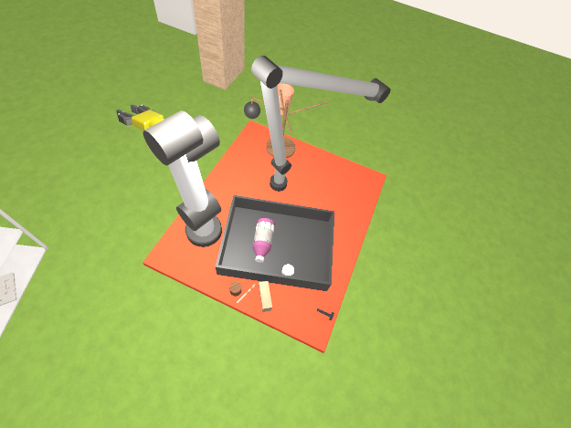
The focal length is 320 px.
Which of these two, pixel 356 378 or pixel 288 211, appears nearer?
pixel 288 211

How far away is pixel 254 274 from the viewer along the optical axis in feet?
3.59

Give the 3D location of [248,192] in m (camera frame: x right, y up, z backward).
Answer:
(-0.154, 0.092, -1.342)

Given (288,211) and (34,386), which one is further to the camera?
(34,386)

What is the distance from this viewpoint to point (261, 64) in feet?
2.67

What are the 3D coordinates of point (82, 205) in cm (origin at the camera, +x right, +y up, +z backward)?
(-140.7, 5.7, -221.6)

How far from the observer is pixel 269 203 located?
1.25 m

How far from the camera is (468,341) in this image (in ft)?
6.61

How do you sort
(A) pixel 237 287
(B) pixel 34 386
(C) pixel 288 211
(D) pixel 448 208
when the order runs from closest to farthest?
(A) pixel 237 287 → (C) pixel 288 211 → (B) pixel 34 386 → (D) pixel 448 208

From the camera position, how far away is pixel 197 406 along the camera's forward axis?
168.8 centimetres

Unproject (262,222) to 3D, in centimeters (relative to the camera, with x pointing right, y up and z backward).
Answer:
(-8.6, -3.1, -119.7)

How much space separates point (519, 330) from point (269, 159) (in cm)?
200.0

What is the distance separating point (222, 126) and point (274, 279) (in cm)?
196.3

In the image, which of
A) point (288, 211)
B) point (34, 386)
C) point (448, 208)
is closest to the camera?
point (288, 211)

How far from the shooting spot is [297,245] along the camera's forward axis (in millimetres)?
1234

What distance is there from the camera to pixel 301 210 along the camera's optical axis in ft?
4.12

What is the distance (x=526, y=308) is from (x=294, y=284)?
1954 millimetres

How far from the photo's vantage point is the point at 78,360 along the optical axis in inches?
68.38

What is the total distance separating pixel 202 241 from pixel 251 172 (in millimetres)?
398

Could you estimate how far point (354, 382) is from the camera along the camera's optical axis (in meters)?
1.82

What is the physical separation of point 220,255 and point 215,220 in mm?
170

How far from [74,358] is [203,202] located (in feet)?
4.63
